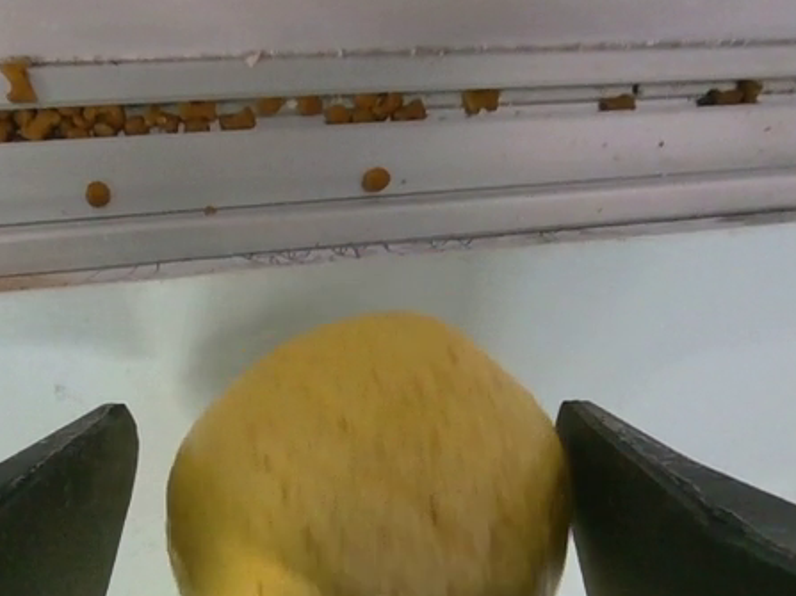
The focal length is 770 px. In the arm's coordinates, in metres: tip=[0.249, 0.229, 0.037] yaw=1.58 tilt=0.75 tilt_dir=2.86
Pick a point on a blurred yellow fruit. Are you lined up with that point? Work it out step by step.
Blurred yellow fruit: pixel (365, 511)
Going straight down, the gripper lands at: (342, 422)
Gap right in the picture ≈ -0.006 m (measured parallel to the ground, though from here the point appears right of the landing spot)
Gap up in the picture ≈ -0.003 m
Picture right, in the arm's axes = (cos(yaw), sin(yaw)) = (cos(1.58), sin(1.58)) = (-0.009, 1.000)
Picture up, in the arm's axes = (-sin(yaw), cos(yaw)) = (-1.000, -0.009)
Move = gap right × picture right + gap up × picture up = -0.006 × (-0.009, 1.000) + (-0.003) × (-1.000, -0.009) = (0.003, -0.006) m
Target = tip + move = (0.249, 0.229) + (0.003, -0.006) = (0.252, 0.223) m
Distance to move = √(0.003² + (-0.006)²) = 0.007 m
Lined up (within 0.02 m)? 0.007 < 0.02, so yes
